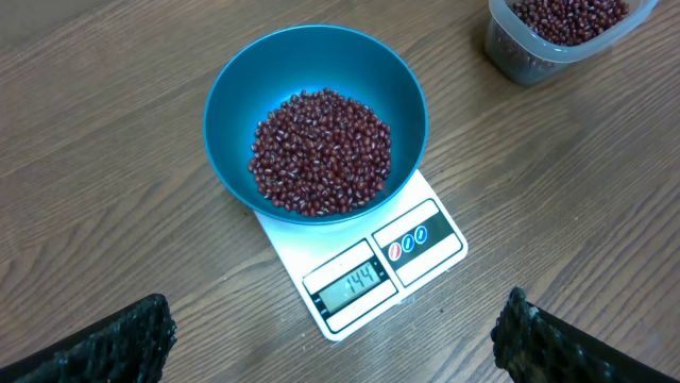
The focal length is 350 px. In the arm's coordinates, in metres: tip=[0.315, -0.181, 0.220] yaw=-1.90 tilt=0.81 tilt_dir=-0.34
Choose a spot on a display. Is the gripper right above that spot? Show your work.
Display: pixel (347, 287)
Spot straight below the gripper: (335, 318)
Offset right in the picture ≈ 0.010 m
Offset up in the picture ≈ 0.024 m
Picture right, in the arm's axes = (cos(yaw), sin(yaw)) = (cos(-1.90), sin(-1.90)) = (-0.323, -0.946)
Picture up, in the arm's axes = (-sin(yaw), cos(yaw)) = (0.946, -0.323)
Move = offset right × picture right + offset up × picture up = 0.010 × (-0.323, -0.946) + 0.024 × (0.946, -0.323) = (0.019, -0.017) m
Target = tip + move = (0.315, -0.181) + (0.019, -0.017) = (0.334, -0.198) m
Distance to move = √(0.019² + (-0.017)²) = 0.025 m
Lined up (within 0.02 m)? 0.025 ≥ 0.02, so no
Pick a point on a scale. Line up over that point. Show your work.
Scale: pixel (359, 262)
Spot straight below the gripper: (335, 318)
Offset right in the picture ≈ 0.020 m
Offset up in the picture ≈ 0.047 m
Picture right, in the arm's axes = (cos(yaw), sin(yaw)) = (cos(-1.90), sin(-1.90)) = (-0.323, -0.946)
Picture up, in the arm's axes = (-sin(yaw), cos(yaw)) = (0.946, -0.323)
Move = offset right × picture right + offset up × picture up = 0.020 × (-0.323, -0.946) + 0.047 × (0.946, -0.323) = (0.038, -0.034) m
Target = tip + move = (0.315, -0.181) + (0.038, -0.034) = (0.353, -0.215) m
Distance to move = √(0.038² + (-0.034)²) = 0.051 m
Lined up before the move (within 0.02 m)? 0.051 ≥ 0.02, so no
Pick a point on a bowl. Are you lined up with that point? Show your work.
Bowl: pixel (310, 57)
Spot straight below the gripper: (335, 318)
Offset right in the picture ≈ -0.027 m
Offset up in the picture ≈ 0.218 m
Picture right, in the arm's axes = (cos(yaw), sin(yaw)) = (cos(-1.90), sin(-1.90)) = (-0.323, -0.946)
Picture up, in the arm's axes = (-sin(yaw), cos(yaw)) = (0.946, -0.323)
Move = offset right × picture right + offset up × picture up = -0.027 × (-0.323, -0.946) + 0.218 × (0.946, -0.323) = (0.215, -0.045) m
Target = tip + move = (0.315, -0.181) + (0.215, -0.045) = (0.530, -0.226) m
Distance to move = √(0.215² + (-0.045)²) = 0.220 m
Lined up (within 0.02 m)? 0.220 ≥ 0.02, so no
